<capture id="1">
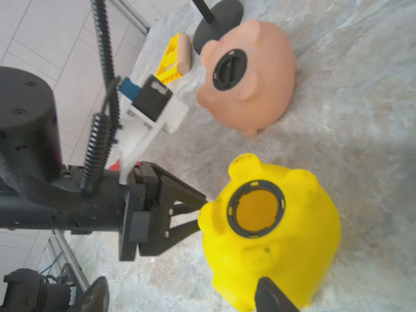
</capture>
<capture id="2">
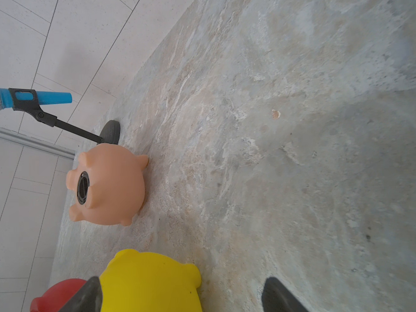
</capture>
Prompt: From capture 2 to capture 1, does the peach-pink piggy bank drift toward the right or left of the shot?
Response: right

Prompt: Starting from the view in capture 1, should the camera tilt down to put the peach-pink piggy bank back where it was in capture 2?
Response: no

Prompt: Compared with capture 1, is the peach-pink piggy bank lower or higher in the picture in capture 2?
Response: lower

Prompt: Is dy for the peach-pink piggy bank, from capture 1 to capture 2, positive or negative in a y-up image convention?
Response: negative

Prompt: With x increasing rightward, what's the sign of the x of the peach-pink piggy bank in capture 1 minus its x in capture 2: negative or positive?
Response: positive

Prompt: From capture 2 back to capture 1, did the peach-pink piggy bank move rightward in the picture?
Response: yes

